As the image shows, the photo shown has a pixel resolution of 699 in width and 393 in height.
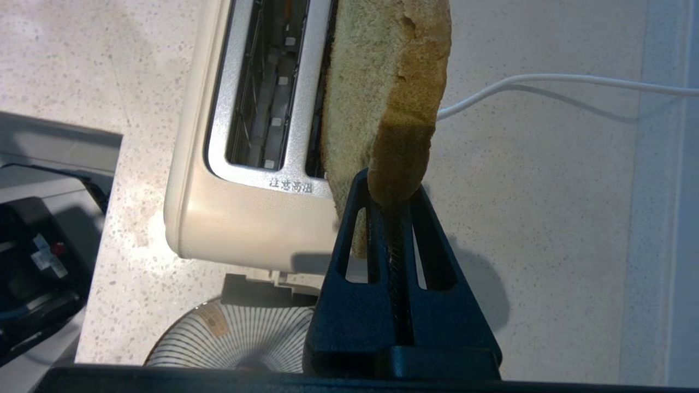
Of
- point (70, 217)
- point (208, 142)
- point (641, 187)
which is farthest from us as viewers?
point (70, 217)

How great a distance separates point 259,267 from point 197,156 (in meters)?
0.07

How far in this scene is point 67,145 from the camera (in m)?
1.05

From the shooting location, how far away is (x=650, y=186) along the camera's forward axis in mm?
443

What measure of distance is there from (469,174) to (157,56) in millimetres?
341

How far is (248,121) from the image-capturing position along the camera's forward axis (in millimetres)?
189

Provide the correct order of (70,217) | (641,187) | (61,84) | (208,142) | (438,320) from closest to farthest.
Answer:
(438,320), (208,142), (61,84), (641,187), (70,217)

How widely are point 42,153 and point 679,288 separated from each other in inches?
57.75

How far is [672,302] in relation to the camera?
408 mm

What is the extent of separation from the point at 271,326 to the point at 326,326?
11.17 inches

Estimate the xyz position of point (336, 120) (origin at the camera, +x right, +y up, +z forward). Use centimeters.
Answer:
(-0.7, 3.4, 15.5)

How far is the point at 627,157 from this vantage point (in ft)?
1.51

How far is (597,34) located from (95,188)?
3.503ft

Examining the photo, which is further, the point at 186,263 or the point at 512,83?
the point at 512,83

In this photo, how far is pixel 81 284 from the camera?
2.729ft

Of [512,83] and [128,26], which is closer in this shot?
[128,26]

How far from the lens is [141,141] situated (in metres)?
0.32

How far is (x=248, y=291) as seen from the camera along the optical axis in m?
0.20

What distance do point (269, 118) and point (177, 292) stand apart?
0.714 feet

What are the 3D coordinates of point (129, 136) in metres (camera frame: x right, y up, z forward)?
(-0.203, 0.057, 0.319)

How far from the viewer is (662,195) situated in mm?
432

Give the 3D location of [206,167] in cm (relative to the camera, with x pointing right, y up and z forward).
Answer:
(-7.4, 1.6, 17.8)

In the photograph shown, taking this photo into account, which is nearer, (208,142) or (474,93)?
(208,142)
